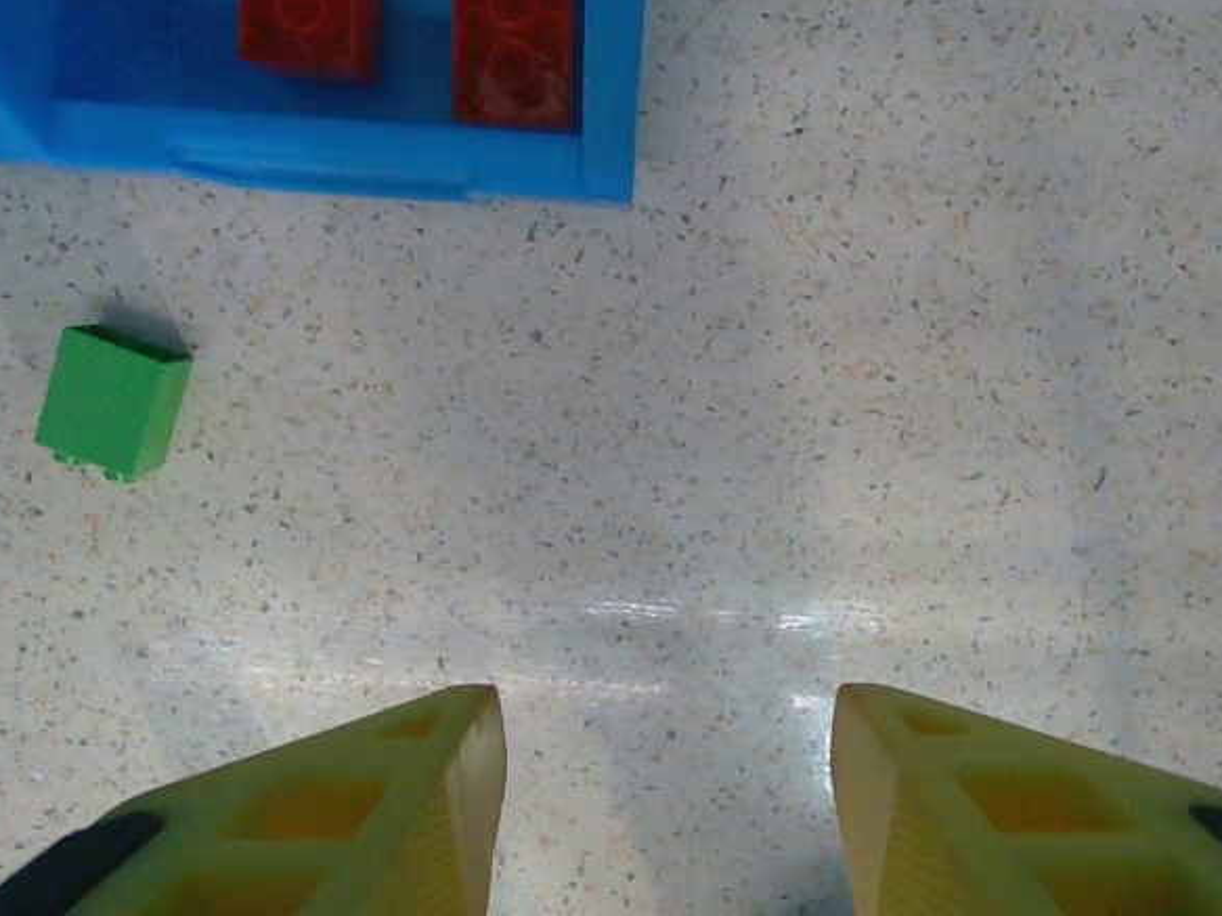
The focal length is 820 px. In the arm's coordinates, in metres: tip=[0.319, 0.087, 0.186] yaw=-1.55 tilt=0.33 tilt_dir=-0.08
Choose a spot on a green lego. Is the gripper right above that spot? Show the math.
Green lego: pixel (118, 386)
Going straight down, the gripper lands at: (645, 455)
Error right in the image: about -0.157 m
Error up in the image: about 0.027 m
Image right, in the arm's axes = (cos(yaw), sin(yaw)) = (cos(-1.55), sin(-1.55)) = (0.021, -1.000)
Image up, in the arm's axes = (-sin(yaw), cos(yaw)) = (1.000, 0.021)
Move = error right * image right + error up * image up = -0.157 * (0.021, -1.000) + 0.027 * (1.000, 0.021) = (0.024, 0.158) m
New position = tip + move = (0.319, 0.087) + (0.024, 0.158) = (0.343, 0.245) m
Distance to move = sqrt(0.024^2 + 0.158^2) = 0.160 m
Lined up (within 0.02 m)? 0.160 >= 0.02, so no
